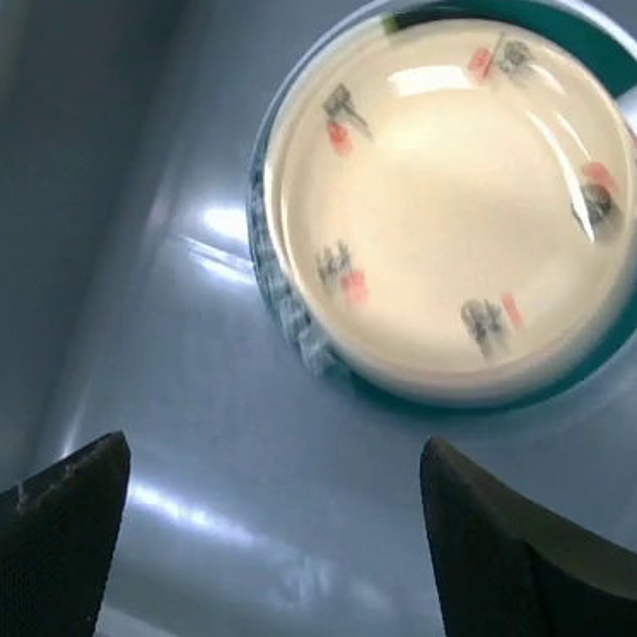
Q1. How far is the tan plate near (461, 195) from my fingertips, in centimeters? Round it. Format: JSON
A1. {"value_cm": 20}

